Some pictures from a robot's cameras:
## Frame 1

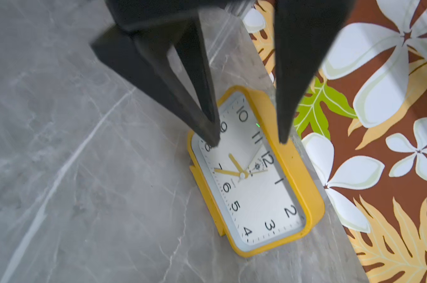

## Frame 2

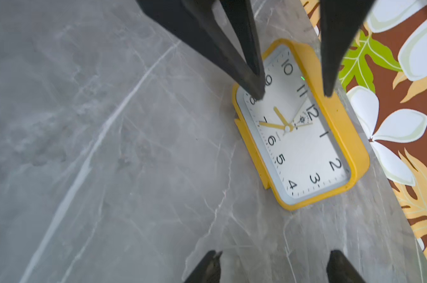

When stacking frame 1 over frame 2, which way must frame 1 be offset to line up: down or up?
Up.
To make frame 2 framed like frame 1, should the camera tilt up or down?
Up.
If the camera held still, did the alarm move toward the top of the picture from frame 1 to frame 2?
Yes.
